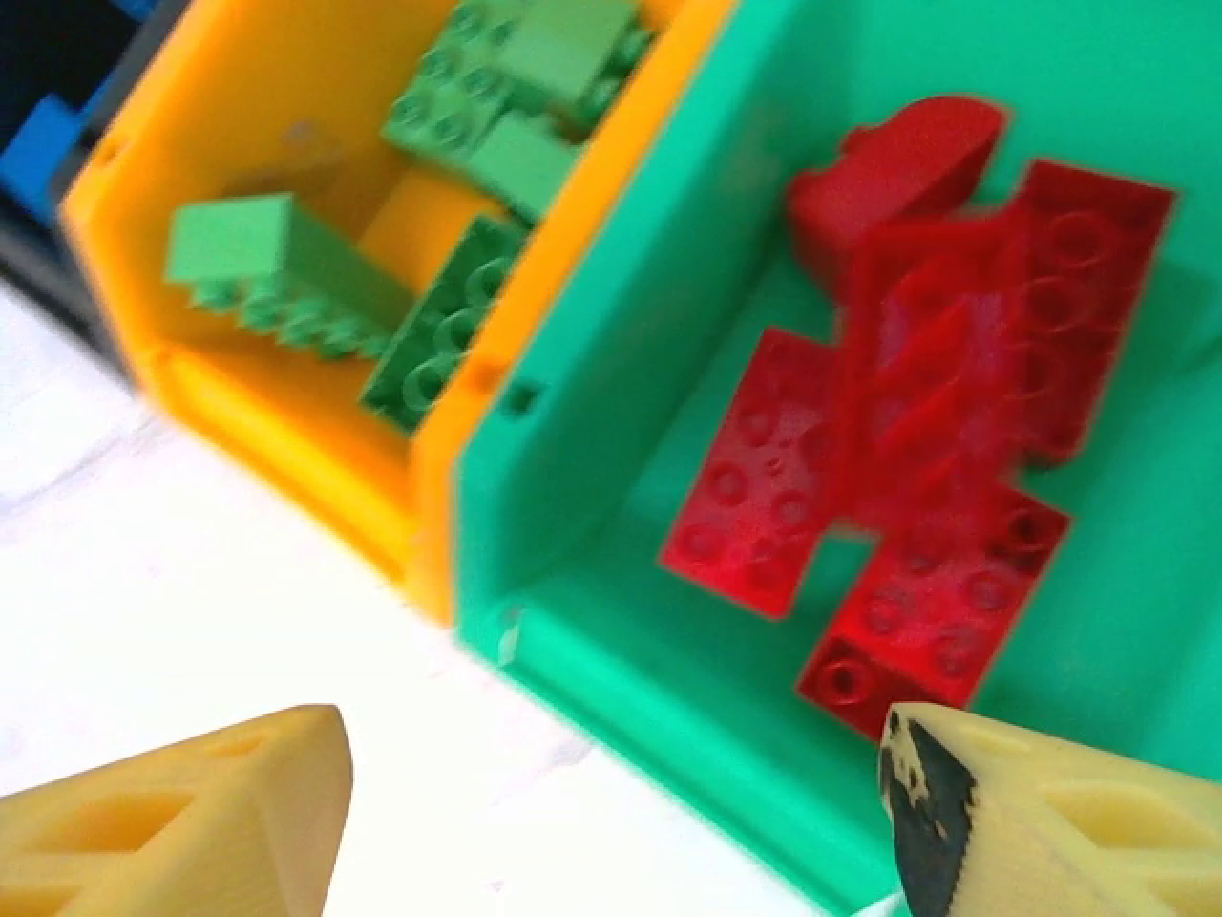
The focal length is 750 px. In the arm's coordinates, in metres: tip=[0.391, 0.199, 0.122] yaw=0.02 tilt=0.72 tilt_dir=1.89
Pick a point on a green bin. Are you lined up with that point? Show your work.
Green bin: pixel (573, 535)
Going straight down, the gripper lands at: (695, 697)
Gap right in the image ≈ -0.029 m
Gap up in the image ≈ 0.037 m
Image right, in the arm's axes = (cos(yaw), sin(yaw)) = (cos(0.02), sin(0.02)) = (1.000, 0.020)
Image up, in the arm's axes = (-sin(yaw), cos(yaw)) = (-0.020, 1.000)
Move = gap right × image right + gap up × image up = -0.029 × (1.000, 0.020) + 0.037 × (-0.020, 1.000) = (-0.030, 0.036) m
New position = tip + move = (0.391, 0.199) + (-0.030, 0.036) = (0.361, 0.235) m
Distance to move = √((-0.030)² + 0.036²) = 0.047 m
Lined up (within 0.02 m)? 0.047 ≥ 0.02, so no
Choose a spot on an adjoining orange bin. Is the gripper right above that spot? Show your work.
Adjoining orange bin: pixel (287, 411)
Going straight down, the gripper lands at: (695, 697)
Gap right in the image ≈ -0.102 m
Gap up in the image ≈ 0.069 m
Image right, in the arm's axes = (cos(yaw), sin(yaw)) = (cos(0.02), sin(0.02)) = (1.000, 0.020)
Image up, in the arm's axes = (-sin(yaw), cos(yaw)) = (-0.020, 1.000)
Move = gap right × image right + gap up × image up = -0.102 × (1.000, 0.020) + 0.069 × (-0.020, 1.000) = (-0.103, 0.067) m
New position = tip + move = (0.391, 0.199) + (-0.103, 0.067) = (0.288, 0.266) m
Distance to move = √((-0.103)² + 0.067²) = 0.123 m
Lined up (within 0.02 m)? 0.123 ≥ 0.02, so no
